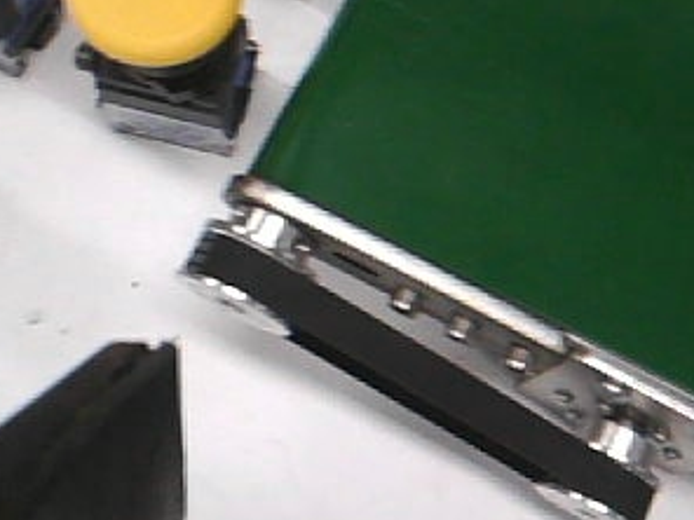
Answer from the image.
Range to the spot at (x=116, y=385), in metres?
~0.106 m
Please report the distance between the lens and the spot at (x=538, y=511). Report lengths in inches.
~12.2 in
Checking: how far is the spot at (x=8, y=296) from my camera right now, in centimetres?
~31.6 cm
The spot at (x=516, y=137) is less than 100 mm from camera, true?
No
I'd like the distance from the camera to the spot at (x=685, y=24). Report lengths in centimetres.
~26.6 cm
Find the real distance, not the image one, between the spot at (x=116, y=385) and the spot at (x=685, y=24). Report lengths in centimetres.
~20.1 cm
